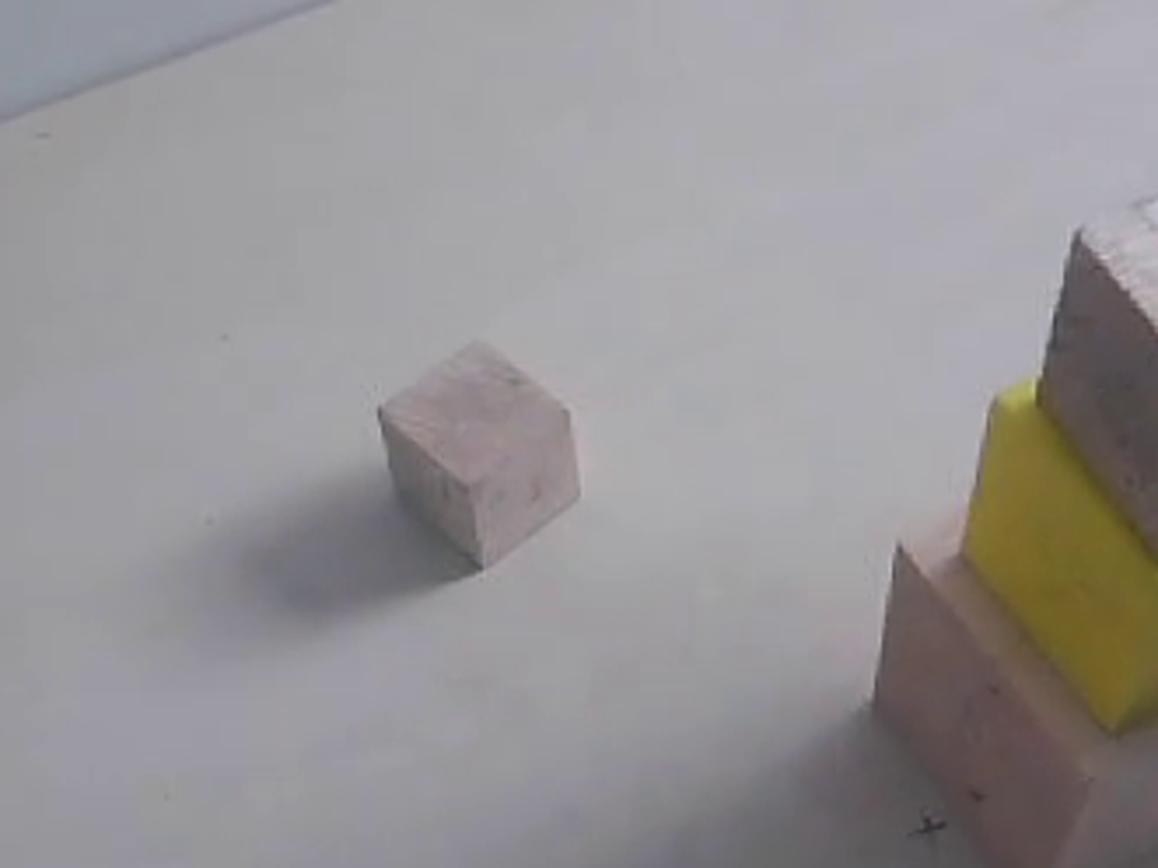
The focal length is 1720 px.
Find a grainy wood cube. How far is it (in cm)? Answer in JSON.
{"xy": [477, 439], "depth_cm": 47.6}
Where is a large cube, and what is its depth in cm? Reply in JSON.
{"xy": [1061, 799], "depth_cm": 40.7}
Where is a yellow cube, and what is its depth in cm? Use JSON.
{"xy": [1138, 631], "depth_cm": 35.6}
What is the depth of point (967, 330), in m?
0.561
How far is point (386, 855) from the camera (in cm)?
45.3
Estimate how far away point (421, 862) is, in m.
0.453
